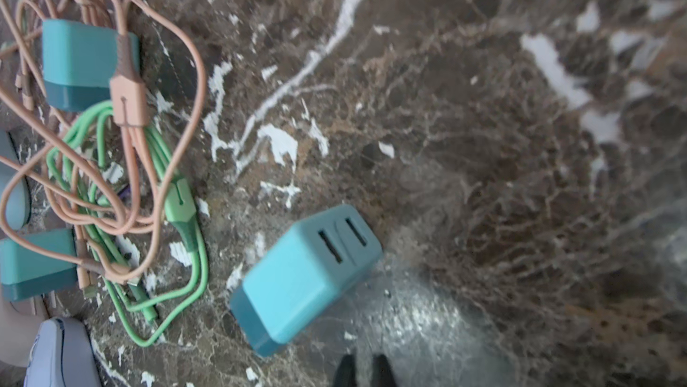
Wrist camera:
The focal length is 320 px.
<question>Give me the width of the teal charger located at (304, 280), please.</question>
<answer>about 2.6 centimeters</answer>
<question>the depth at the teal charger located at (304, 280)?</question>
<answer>about 10.1 centimeters</answer>
